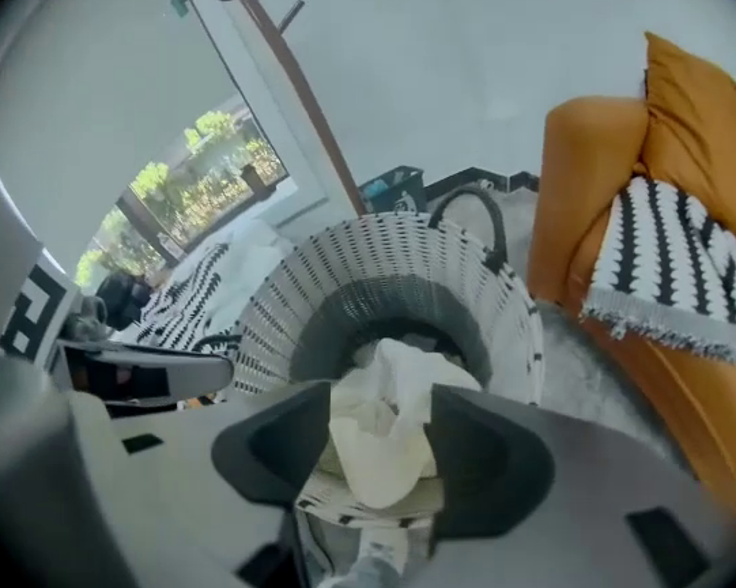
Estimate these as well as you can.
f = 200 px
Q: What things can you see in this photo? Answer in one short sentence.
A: I can see a woven basket, a white cloth, an orange sofa with a cushion and a patterned throw, a window, and a gripper.
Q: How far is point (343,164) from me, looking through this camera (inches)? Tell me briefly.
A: Roughly 17.7 inches.
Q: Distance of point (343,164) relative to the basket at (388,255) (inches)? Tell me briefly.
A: About 10.5 inches apart.
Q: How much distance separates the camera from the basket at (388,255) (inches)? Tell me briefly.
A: Somewhere near 15.6 inches.
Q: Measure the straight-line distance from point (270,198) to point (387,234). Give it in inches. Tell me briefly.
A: They're about 35.8 inches apart.
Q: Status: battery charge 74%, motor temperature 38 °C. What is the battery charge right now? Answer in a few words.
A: 74%
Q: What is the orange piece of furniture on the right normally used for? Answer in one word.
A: Sitting
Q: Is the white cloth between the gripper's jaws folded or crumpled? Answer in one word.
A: Crumpled
